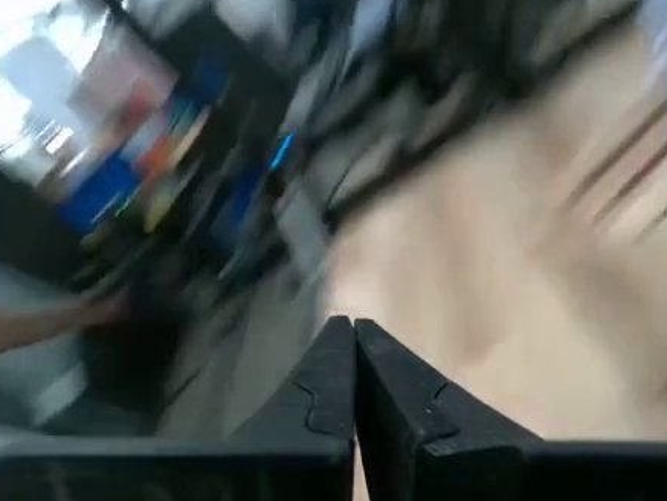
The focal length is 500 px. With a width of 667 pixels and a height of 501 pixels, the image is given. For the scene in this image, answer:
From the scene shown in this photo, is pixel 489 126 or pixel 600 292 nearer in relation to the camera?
pixel 600 292

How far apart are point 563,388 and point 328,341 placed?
28.6 cm

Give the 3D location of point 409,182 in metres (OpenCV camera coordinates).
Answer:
(0.128, -0.115, 0.854)

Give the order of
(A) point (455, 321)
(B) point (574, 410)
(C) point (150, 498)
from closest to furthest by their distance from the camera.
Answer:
(C) point (150, 498) → (B) point (574, 410) → (A) point (455, 321)

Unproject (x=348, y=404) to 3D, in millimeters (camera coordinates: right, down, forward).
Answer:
(2, 21, 68)

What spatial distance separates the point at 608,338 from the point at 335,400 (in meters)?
0.32

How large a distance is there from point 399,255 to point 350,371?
0.64 metres

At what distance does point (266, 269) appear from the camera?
1020 mm

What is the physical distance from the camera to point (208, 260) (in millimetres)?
1006

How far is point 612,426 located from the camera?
0.943 ft

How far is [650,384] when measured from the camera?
0.29 m

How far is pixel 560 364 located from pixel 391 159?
1.972ft

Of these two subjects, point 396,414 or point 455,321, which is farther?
point 455,321

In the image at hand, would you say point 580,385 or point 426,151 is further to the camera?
point 426,151

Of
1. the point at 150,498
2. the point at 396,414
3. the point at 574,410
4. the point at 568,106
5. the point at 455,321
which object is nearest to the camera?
the point at 150,498

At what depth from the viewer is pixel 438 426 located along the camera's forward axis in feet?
0.20

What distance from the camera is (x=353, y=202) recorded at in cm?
93.3

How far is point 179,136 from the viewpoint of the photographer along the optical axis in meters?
3.02

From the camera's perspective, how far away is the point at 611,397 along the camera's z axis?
0.30 meters

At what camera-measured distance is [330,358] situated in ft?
0.27

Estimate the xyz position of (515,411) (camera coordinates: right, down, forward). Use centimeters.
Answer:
(12.2, 10.8, 33.9)

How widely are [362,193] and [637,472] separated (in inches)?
35.73

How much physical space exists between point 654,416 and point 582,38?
644mm
